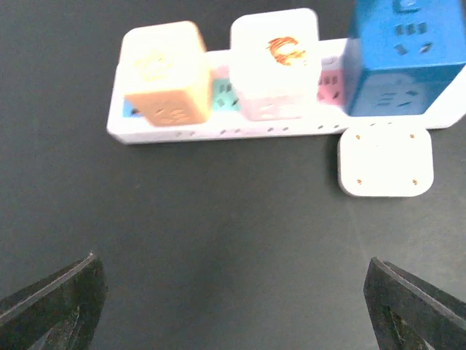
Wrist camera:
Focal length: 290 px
Prompt: To bring the blue cube at pixel <405, 54> to the middle of the view, should the image content be dragged right or left?
Response: left

Prompt: Pulling the blue cube at pixel <405, 54> to centre it in the picture: is the trailing edge its left or right side?
Response: right

